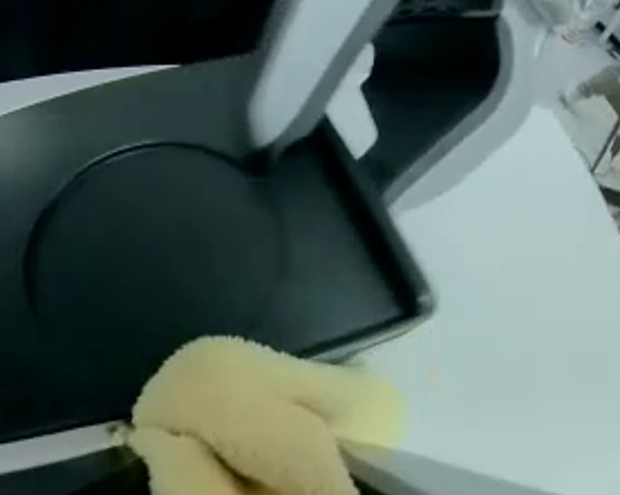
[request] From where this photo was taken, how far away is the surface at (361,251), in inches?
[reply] 4.5 inches.
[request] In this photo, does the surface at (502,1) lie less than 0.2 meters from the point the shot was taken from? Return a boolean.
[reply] True
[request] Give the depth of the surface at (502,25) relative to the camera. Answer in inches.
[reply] 3.8 inches.
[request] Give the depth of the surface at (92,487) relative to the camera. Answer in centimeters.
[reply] 4.8 centimeters.
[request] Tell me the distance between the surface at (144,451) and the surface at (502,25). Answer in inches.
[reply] 6.5 inches.
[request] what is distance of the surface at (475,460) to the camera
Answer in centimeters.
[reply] 19.4 centimeters.
